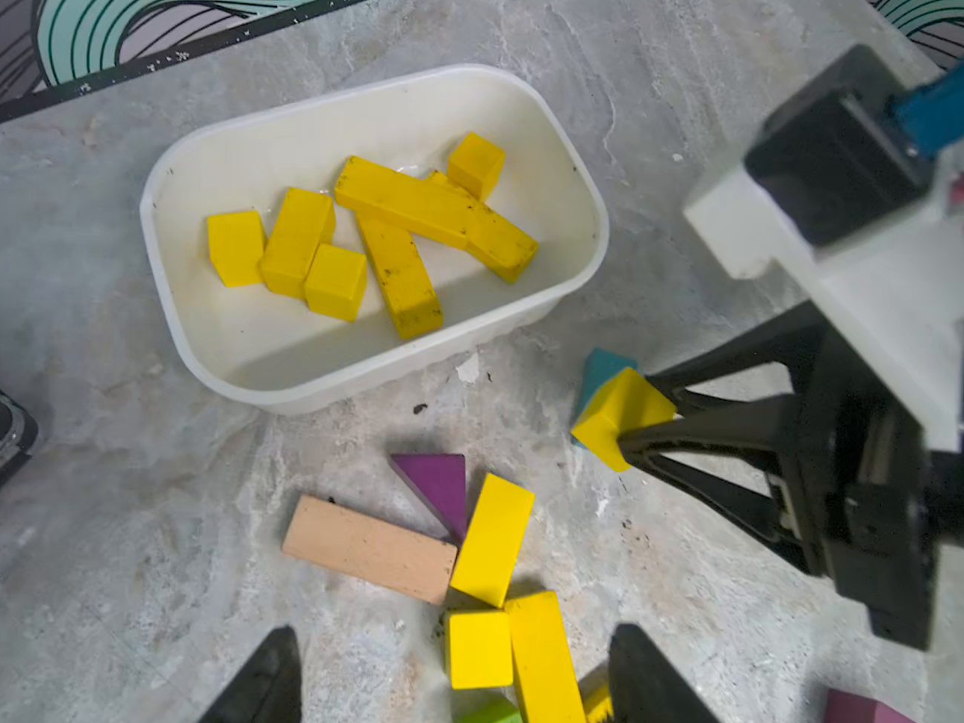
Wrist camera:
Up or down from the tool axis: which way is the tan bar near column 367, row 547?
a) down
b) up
a)
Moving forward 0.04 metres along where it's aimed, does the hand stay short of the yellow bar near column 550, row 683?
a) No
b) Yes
b)
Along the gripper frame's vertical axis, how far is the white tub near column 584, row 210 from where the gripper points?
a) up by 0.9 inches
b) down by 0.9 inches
a)
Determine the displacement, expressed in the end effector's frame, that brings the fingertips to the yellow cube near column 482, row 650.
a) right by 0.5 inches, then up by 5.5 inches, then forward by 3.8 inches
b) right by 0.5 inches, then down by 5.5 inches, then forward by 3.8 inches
b)
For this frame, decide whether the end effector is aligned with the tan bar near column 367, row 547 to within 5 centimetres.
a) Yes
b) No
b)
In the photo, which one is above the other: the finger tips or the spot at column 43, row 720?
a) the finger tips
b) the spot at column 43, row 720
a)
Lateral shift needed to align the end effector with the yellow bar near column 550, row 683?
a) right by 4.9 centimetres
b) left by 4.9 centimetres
a)
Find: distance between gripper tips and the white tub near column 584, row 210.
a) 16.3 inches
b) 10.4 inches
b)
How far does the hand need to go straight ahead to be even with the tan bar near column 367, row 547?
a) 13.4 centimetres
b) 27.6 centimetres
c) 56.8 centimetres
a)
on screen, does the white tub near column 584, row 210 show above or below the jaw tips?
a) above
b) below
a)
